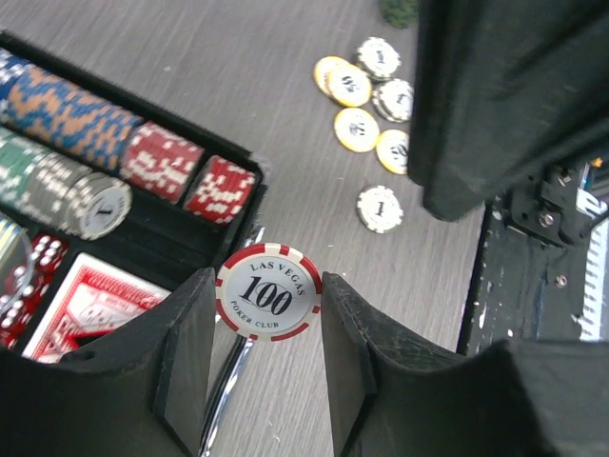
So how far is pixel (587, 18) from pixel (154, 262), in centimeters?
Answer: About 23.3 cm.
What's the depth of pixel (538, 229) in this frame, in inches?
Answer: 14.9 in from the camera.
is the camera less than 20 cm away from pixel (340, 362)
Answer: Yes
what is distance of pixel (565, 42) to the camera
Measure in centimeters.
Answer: 9.7 cm, roughly.
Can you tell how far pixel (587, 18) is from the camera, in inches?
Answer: The depth is 3.8 in.
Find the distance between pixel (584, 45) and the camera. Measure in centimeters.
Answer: 9.8 cm or so.
